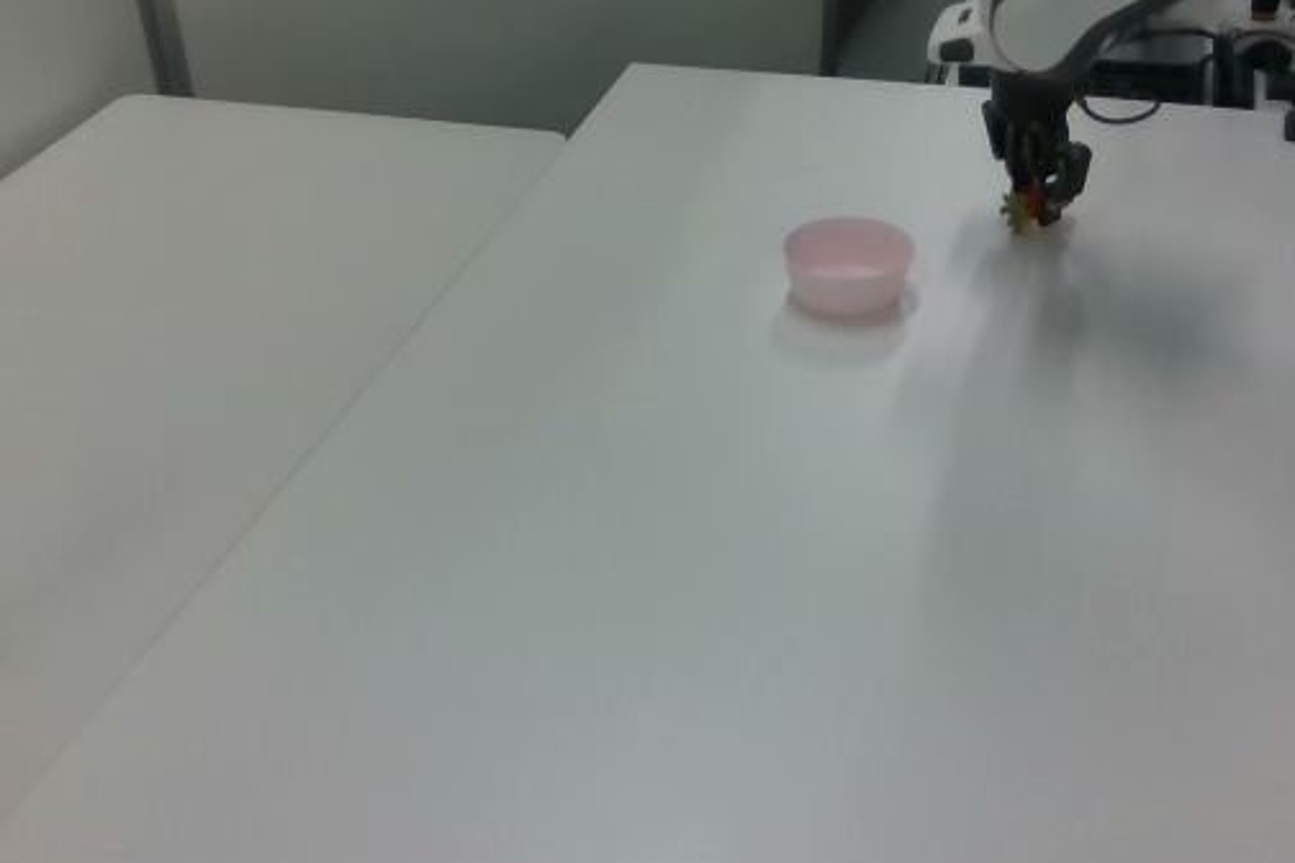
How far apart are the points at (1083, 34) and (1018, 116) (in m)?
0.217
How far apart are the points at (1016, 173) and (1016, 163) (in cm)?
1.4
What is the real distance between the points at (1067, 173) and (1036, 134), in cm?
4.8
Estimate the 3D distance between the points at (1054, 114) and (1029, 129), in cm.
4.0
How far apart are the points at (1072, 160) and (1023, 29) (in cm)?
22.4
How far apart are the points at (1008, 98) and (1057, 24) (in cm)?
20.7
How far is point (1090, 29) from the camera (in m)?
1.187
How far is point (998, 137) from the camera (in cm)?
150.4
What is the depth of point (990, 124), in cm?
150.2
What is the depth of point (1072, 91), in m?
1.399
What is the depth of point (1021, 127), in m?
1.452
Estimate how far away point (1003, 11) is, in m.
1.227
